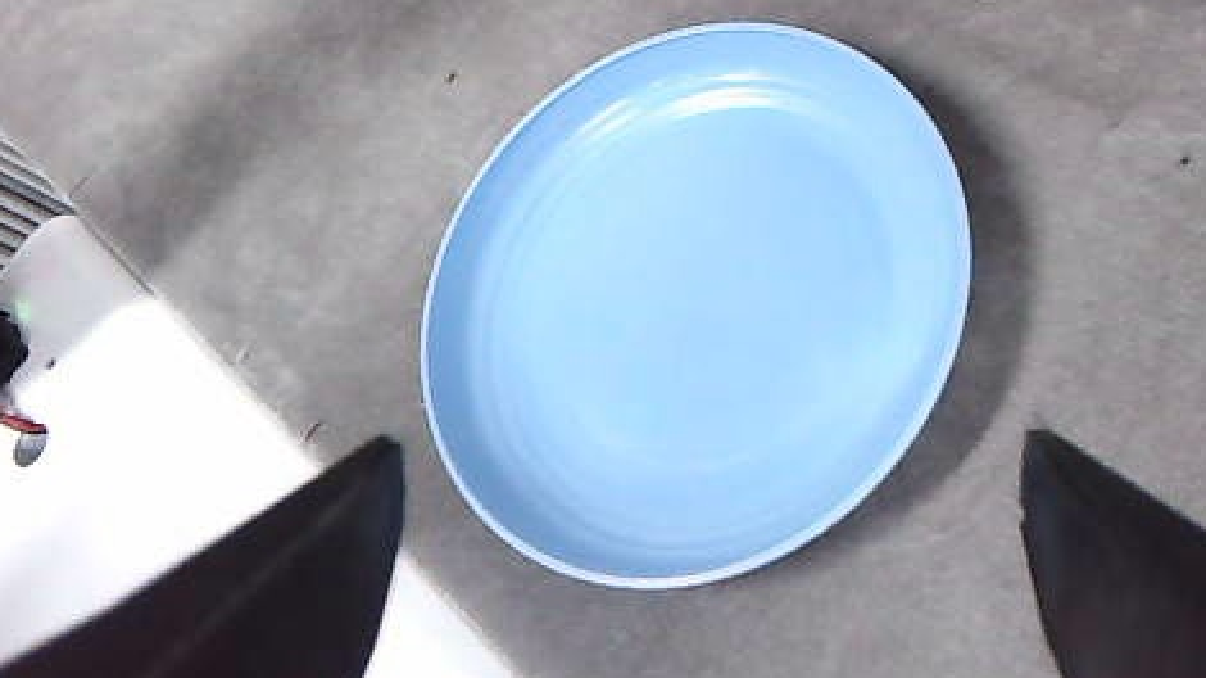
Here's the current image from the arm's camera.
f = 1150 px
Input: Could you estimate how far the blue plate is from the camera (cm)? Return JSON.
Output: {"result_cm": 39.7}
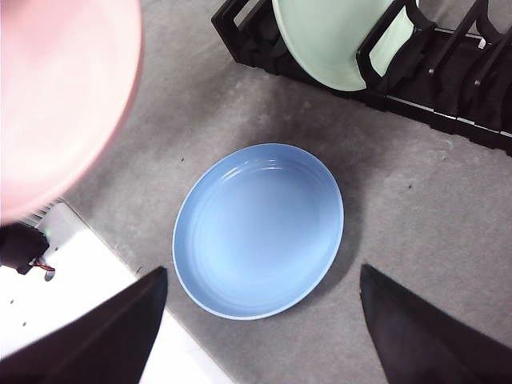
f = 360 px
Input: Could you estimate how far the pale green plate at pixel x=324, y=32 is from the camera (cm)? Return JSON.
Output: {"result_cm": 38.6}
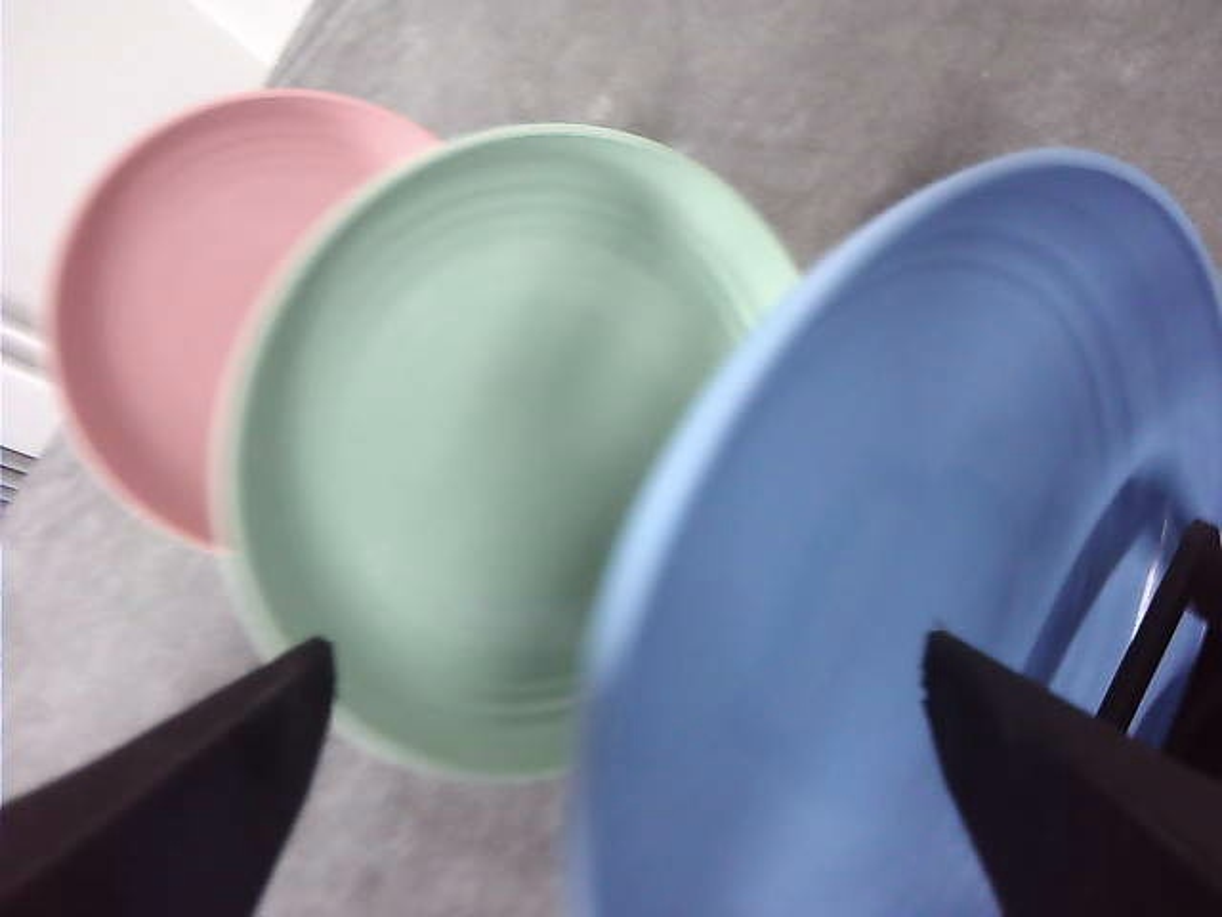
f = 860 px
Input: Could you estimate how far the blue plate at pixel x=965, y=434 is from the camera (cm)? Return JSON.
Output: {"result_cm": 18.2}
